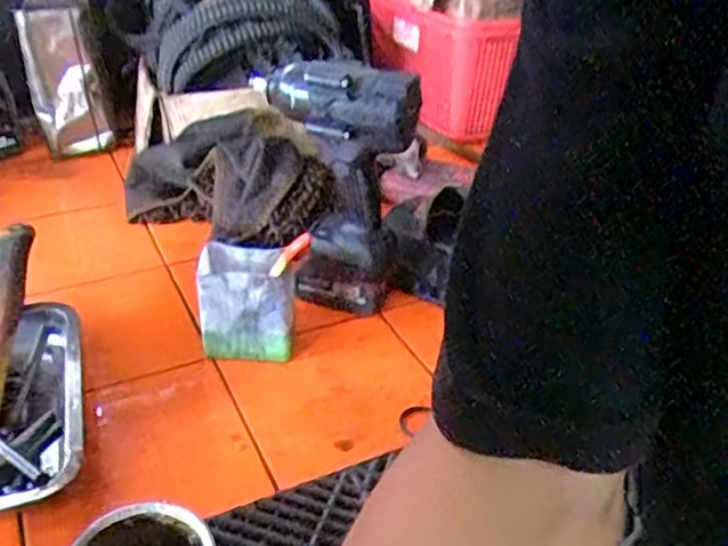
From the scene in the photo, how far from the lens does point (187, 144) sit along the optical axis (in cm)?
104.9

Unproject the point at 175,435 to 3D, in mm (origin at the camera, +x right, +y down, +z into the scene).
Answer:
(-180, 155, 677)

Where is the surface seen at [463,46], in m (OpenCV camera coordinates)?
(0.167, -0.379, 1.189)

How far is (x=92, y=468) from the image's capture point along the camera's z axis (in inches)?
24.62

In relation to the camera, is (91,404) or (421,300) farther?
(421,300)

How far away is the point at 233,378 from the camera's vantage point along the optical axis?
74.0 cm

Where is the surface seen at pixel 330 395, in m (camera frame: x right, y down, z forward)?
(-0.034, 0.124, 0.719)

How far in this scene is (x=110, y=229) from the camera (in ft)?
3.452

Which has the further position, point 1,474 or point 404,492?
point 1,474

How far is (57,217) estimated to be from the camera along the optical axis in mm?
1019

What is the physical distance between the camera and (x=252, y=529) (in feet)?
1.889

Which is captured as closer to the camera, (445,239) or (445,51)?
(445,239)

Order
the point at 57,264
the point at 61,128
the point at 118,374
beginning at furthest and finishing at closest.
the point at 61,128, the point at 57,264, the point at 118,374

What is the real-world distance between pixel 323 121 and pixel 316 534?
0.380 m

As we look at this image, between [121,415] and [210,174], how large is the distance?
42.2cm

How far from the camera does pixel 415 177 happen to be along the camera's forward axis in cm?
104.8

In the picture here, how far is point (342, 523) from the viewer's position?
0.582 metres

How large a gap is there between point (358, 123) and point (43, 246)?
55.2cm

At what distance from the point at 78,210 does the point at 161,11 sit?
0.362 metres

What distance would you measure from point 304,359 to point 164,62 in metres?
0.600

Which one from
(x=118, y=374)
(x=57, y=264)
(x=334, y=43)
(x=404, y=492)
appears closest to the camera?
(x=404, y=492)

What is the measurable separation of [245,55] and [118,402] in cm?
62.3

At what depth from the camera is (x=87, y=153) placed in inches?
46.58
